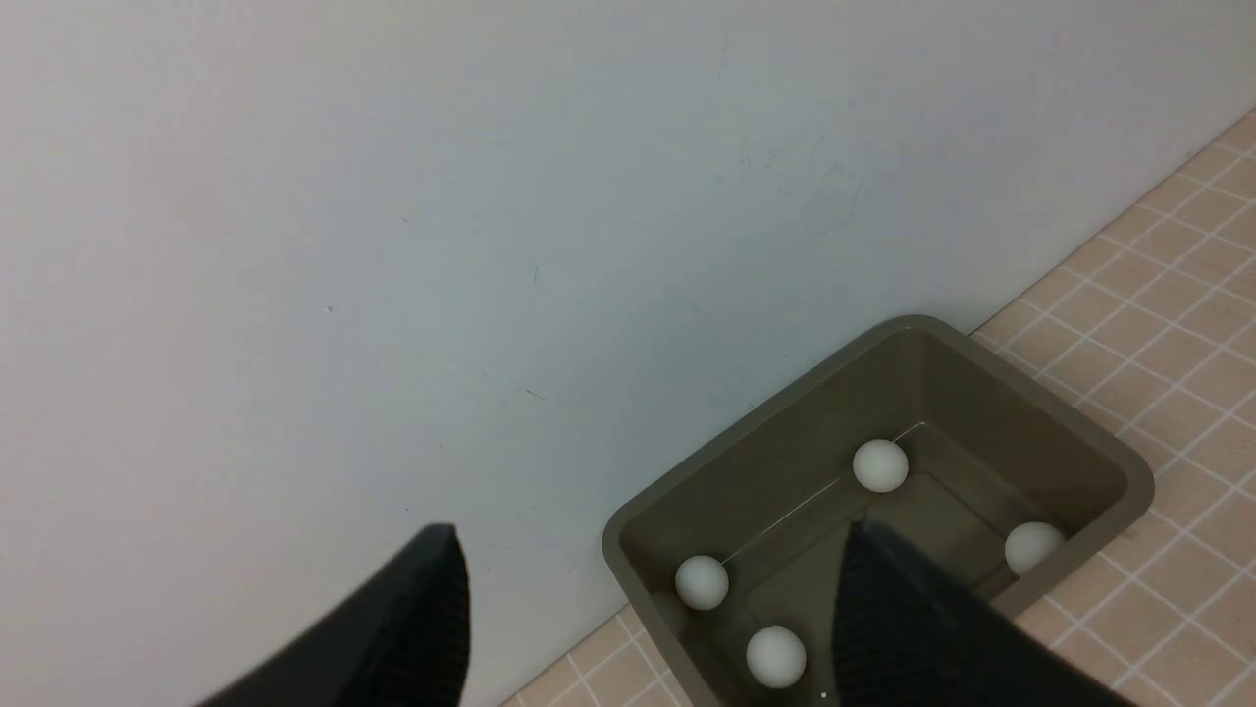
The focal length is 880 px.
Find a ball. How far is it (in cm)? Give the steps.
Pixel: (878, 462)
Opposite edges: (853, 466), (907, 466)
Span in the image = 907 - 853 = 54 px
True span ≈ 3.9 cm
Depth = focal length * true span / span in the image = 880 * 3.9 / 54 = 63.6 cm
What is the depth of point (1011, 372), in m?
0.61
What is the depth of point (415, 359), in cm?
50.4
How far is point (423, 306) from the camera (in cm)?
49.1
